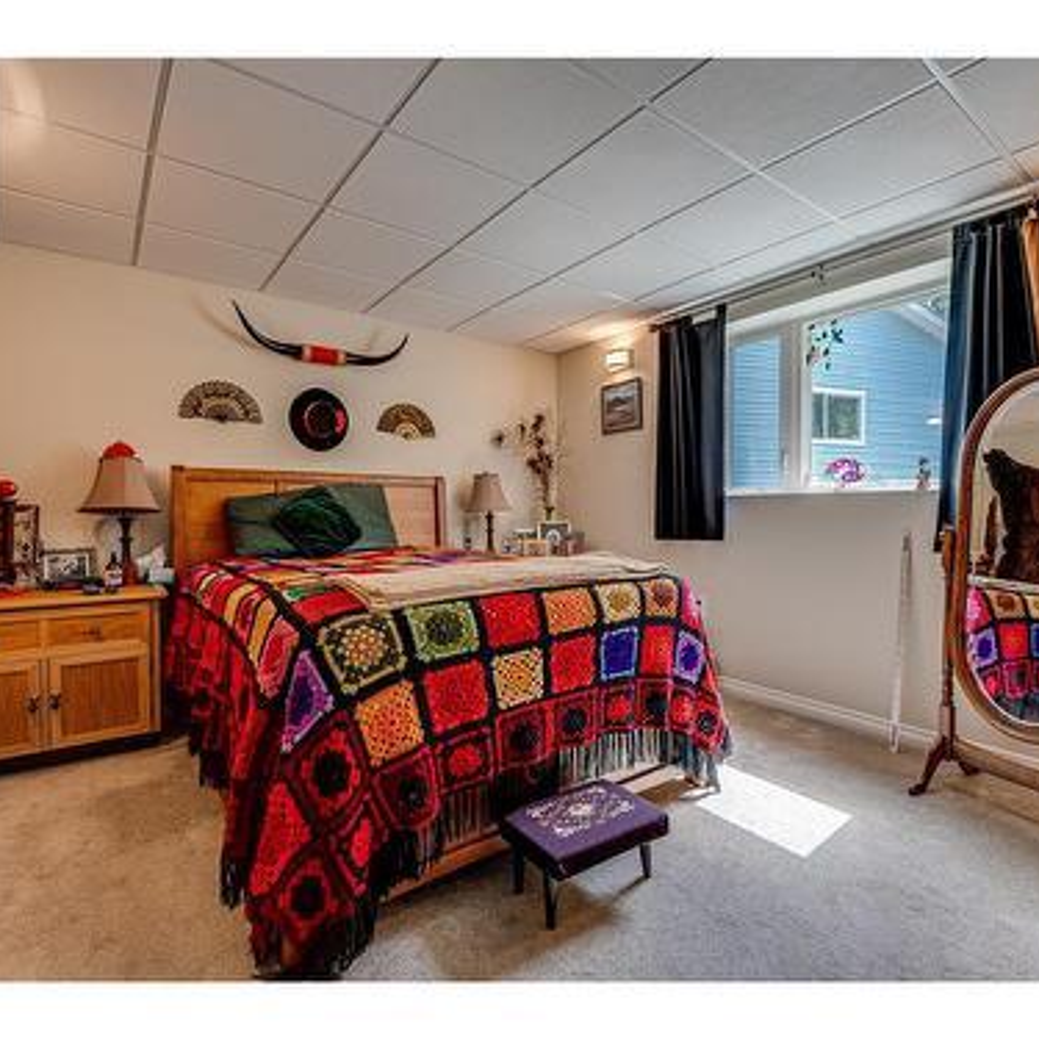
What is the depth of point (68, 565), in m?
2.896
